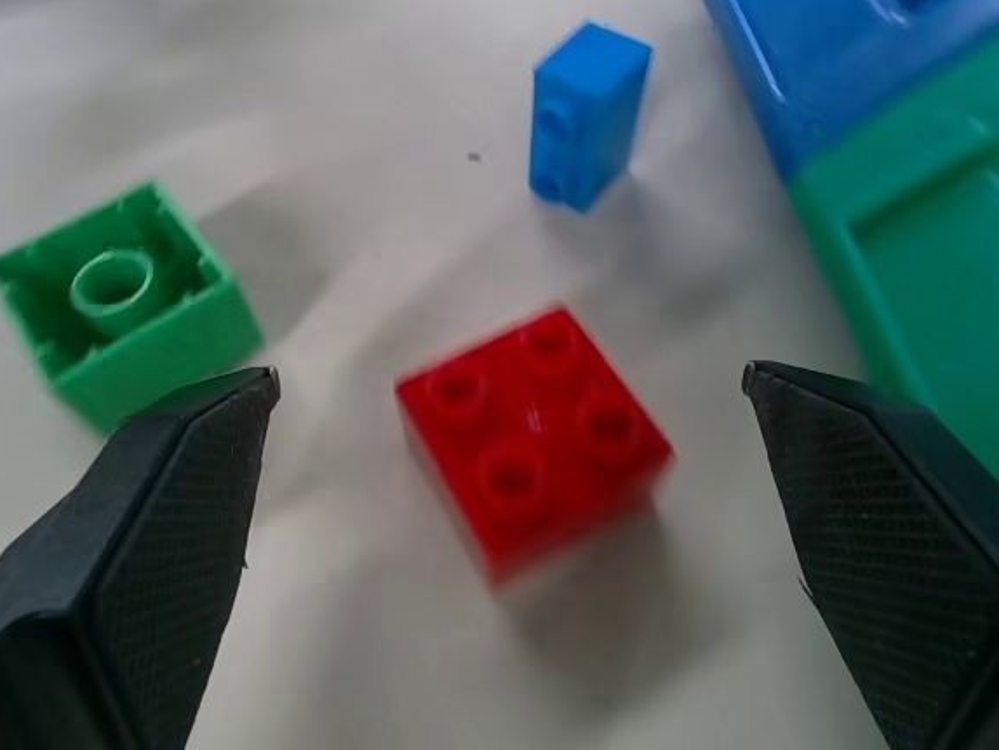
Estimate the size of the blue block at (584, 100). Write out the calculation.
Physical size ≈ 3.8 cm
Edge pixels: (564, 202), (600, 28)
Size in the image = √((600 - 564)² + (202 - 28)²) = 178 px
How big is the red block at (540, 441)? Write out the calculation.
Physical size ≈ 3.4 cm
Edge pixels: (486, 343), (588, 529)
Size in the image = √((588 - 486)² + (529 - 343)²) = 212 px
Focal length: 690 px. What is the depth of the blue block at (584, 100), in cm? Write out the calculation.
Depth = focal length · physical size / size in the image = 690 · 3.8 / 178 = 14.7 cm
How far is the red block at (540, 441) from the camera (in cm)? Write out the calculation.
Depth = focal length · physical size / size in the image = 690 · 3.4 / 212 = 11.1 cm
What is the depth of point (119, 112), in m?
0.188
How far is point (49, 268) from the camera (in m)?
0.123
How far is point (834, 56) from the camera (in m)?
0.120
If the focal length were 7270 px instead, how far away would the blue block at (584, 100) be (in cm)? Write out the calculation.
Depth = focal length · physical size / size in the image = 7270 · 3.8 / 178 = 155.2 cm
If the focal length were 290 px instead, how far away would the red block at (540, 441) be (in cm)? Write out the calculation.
Depth = focal length · physical size / size in the image = 290 · 3.4 / 212 = 4.7 cm
